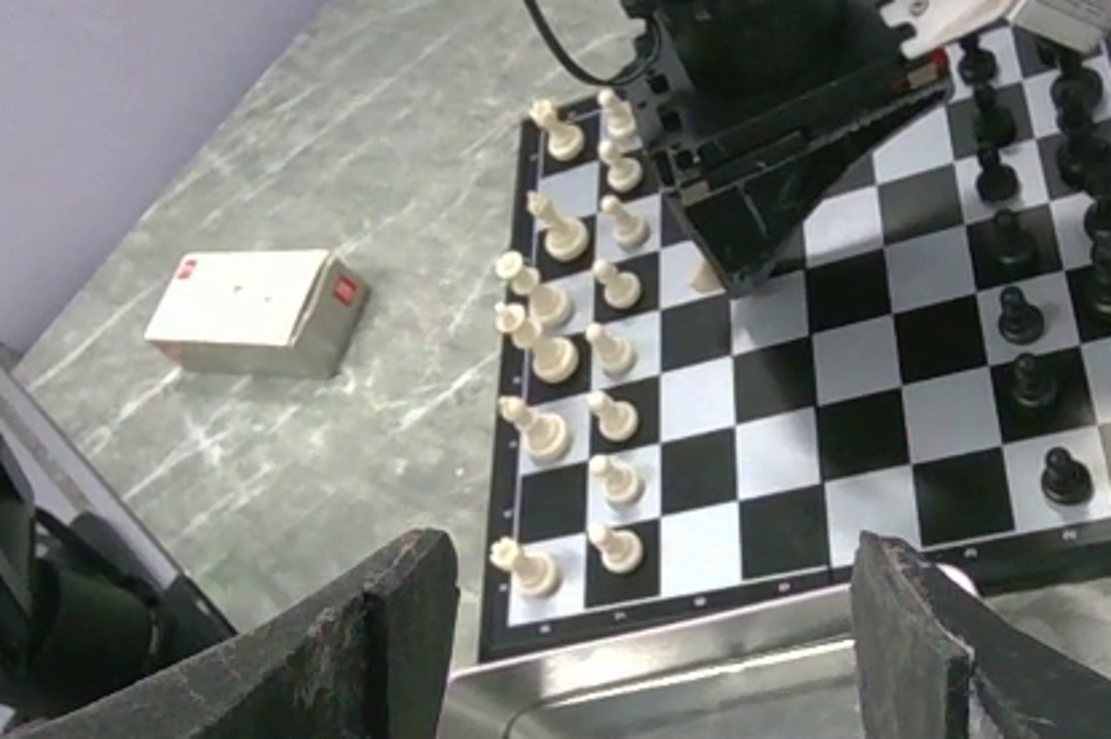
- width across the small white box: 6.1 cm
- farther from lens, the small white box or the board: The small white box
